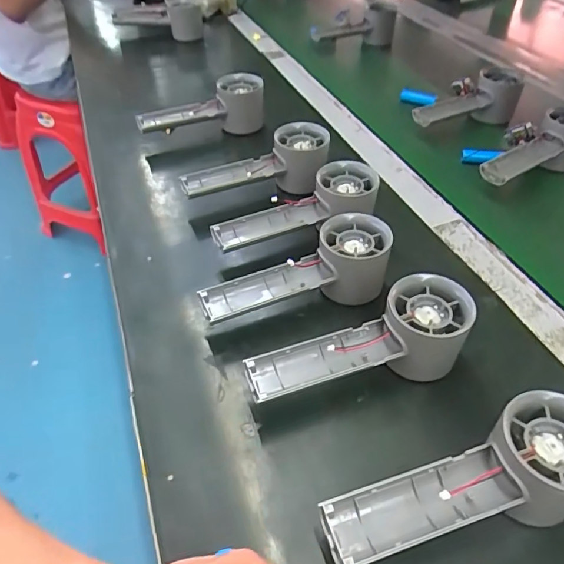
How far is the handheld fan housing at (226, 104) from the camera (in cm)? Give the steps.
Edge pixels: (136, 115), (264, 114)
True size ≈ 16.5 cm
Size in the image = √((264 − 136)² + (115 − 114)²) = 128 px
Focal length ≈ 470 px
Distance from the camera = focal length × true size / size in the image = 470 × 16.5 / 128 = 60.6 cm
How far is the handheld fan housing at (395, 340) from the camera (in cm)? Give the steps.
Edge pixels: (256, 403), (468, 292)
True size ≈ 16.5 cm
Size in the image = √((468 − 256)² + (403 − 292)²) = 239 px
Distance from the camera = focal length × true size / size in the image = 470 × 16.5 / 239 = 32.4 cm
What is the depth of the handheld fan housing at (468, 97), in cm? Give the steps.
Edge pixels: (413, 108), (516, 105)
True size ≈ 13.8 cm
Size in the image = √((516 − 413)² + (108 − 105)²) = 103 px
Distance from the camera = focal length × true size / size in the image = 470 × 13.8 / 103 = 63.0 cm
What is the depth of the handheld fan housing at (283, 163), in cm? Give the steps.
Edge pixels: (179, 178), (316, 175)
True size ≈ 14.2 cm
Size in the image = √((316 − 179)² + (178 − 175)²) = 137 px
Distance from the camera = focal length × true size / size in the image = 470 × 14.2 / 137 = 48.7 cm
